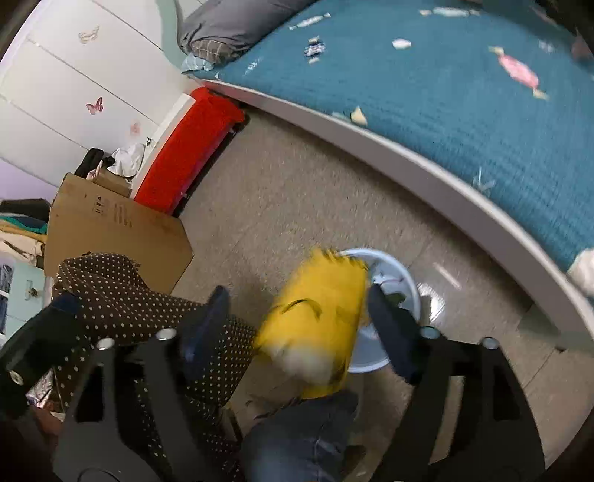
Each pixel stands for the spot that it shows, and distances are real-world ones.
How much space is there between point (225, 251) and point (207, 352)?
99.6 cm

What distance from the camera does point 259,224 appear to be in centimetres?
96.3

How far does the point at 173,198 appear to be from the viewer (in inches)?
49.24

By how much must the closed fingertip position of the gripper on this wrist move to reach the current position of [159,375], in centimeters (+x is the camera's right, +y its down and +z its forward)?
(-4.4, 0.9, -8.0)

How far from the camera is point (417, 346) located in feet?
0.221

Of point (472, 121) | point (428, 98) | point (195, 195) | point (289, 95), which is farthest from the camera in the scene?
point (195, 195)

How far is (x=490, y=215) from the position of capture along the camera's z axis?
21.5 centimetres

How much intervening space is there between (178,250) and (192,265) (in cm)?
11.5

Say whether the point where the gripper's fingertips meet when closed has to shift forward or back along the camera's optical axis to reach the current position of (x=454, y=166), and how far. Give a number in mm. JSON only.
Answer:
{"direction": "forward", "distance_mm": 111}

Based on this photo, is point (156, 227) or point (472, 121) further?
point (156, 227)

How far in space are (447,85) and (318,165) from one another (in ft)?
2.165

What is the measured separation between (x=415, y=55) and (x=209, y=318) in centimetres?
50.4

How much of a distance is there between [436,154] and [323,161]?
0.656m

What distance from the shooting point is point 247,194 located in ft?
3.493

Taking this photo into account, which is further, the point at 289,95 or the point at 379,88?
the point at 289,95

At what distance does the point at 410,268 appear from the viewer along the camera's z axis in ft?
2.000

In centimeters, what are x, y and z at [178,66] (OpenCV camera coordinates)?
(-75.2, -102.4, 102.2)

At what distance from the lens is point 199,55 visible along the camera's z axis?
704 mm

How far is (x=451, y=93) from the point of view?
24.8 centimetres

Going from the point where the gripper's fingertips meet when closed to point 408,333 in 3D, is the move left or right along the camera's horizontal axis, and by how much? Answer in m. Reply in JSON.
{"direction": "right", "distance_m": 0.041}

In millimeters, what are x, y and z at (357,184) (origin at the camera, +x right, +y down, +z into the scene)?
(209, -156, 781)

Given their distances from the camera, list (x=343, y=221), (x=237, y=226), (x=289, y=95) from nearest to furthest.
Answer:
(x=289, y=95) < (x=343, y=221) < (x=237, y=226)

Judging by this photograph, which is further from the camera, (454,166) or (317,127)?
(317,127)

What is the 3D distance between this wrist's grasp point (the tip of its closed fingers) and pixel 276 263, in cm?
74.2

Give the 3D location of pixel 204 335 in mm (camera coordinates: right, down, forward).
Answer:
(-36, 41, 75)

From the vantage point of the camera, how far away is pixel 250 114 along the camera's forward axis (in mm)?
1292

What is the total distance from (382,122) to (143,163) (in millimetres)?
1319
